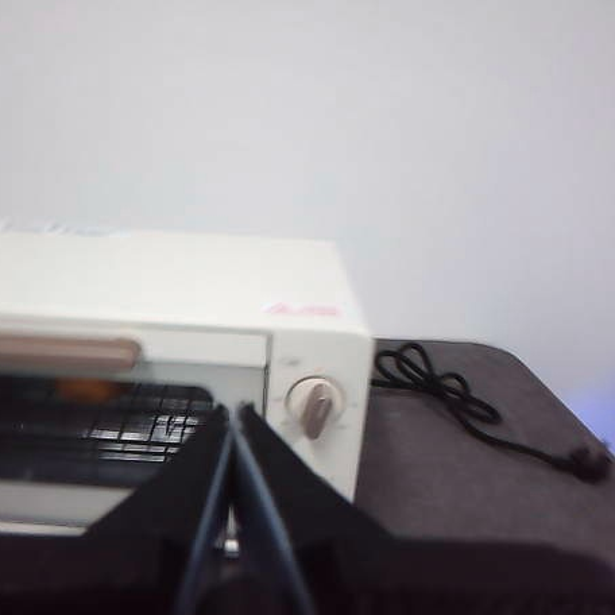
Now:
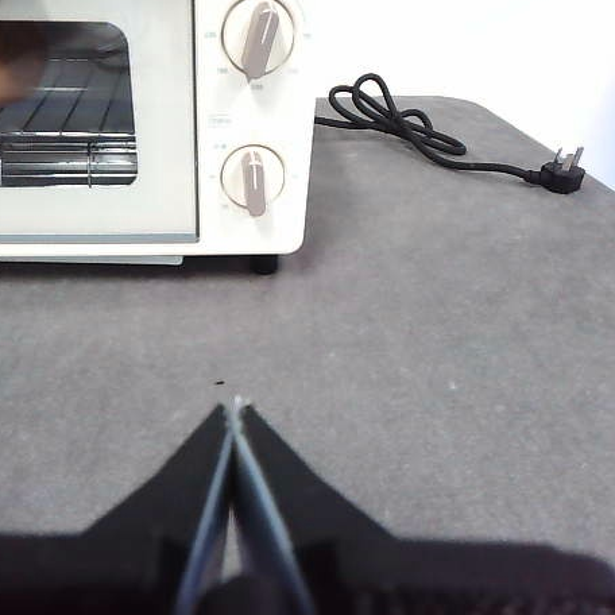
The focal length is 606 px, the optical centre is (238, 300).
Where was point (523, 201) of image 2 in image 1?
[553, 491]
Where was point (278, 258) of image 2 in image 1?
hidden
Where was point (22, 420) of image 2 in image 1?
out of view
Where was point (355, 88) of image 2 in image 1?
[398, 353]
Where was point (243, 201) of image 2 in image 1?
hidden
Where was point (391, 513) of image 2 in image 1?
out of view
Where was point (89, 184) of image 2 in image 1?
hidden
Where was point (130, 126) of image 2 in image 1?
hidden
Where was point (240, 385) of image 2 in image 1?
out of view
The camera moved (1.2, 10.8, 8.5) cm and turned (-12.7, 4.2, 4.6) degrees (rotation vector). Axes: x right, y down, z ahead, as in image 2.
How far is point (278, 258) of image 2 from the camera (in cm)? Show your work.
Match in image 1: hidden, so can't triangulate
Estimated depth ≈ 42.5 cm
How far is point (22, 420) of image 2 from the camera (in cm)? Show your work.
Match in image 1: out of view, so can't triangulate
Estimated depth ≈ 28.8 cm
